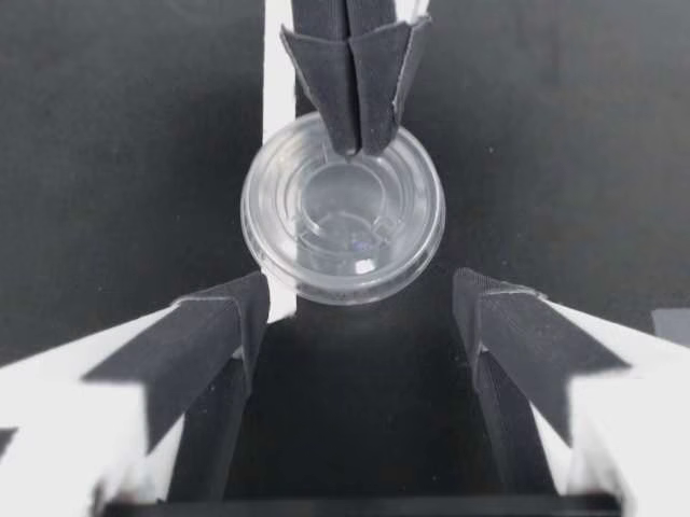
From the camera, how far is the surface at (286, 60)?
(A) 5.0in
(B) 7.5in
(B) 7.5in
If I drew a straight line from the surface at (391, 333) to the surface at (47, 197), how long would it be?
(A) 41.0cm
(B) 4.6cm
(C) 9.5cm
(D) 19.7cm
(C) 9.5cm
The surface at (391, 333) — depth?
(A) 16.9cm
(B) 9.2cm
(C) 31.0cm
(A) 16.9cm
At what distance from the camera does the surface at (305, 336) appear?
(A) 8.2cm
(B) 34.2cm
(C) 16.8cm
(C) 16.8cm
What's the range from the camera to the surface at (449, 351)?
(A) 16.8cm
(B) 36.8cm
(A) 16.8cm
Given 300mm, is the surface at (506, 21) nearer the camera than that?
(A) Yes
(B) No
(A) Yes
